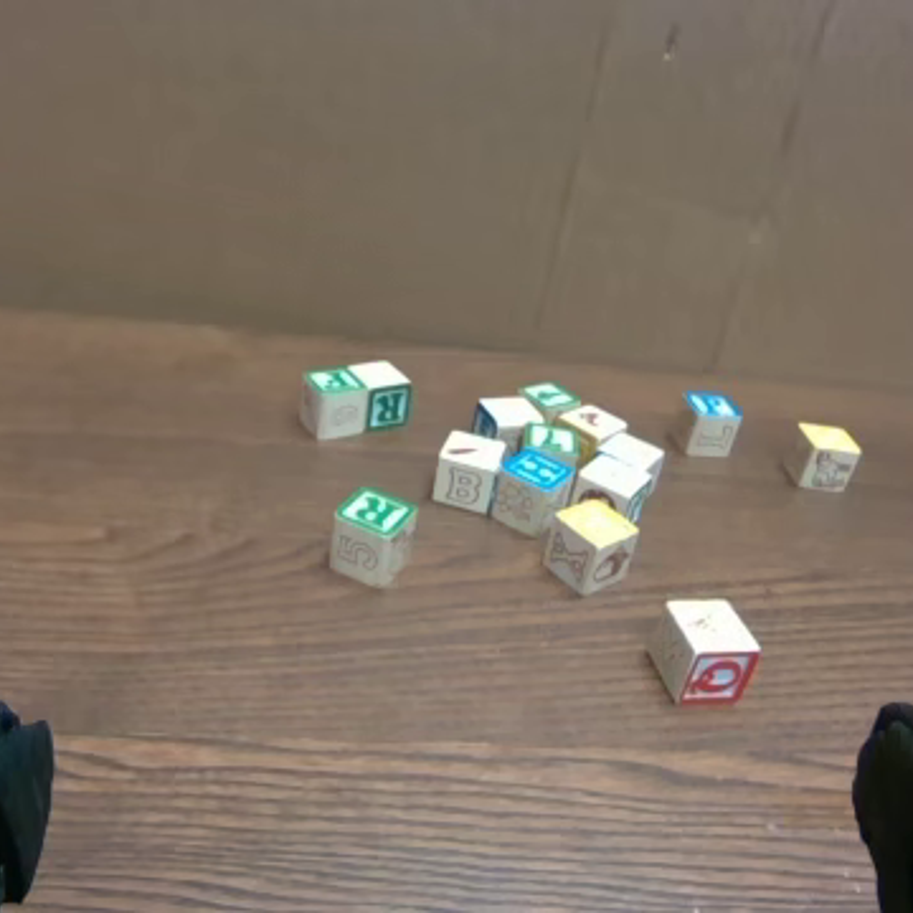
Query: gripper aperture needed for the white cube seen at [828, 455]?
Result: Around 37mm.
Query: How much is the width of the small cube seen at [589, 549]?
Result: Around 44mm.
Query: Please report the distance between the lens and the white cube seen at [828, 455].
Result: Around 498mm.
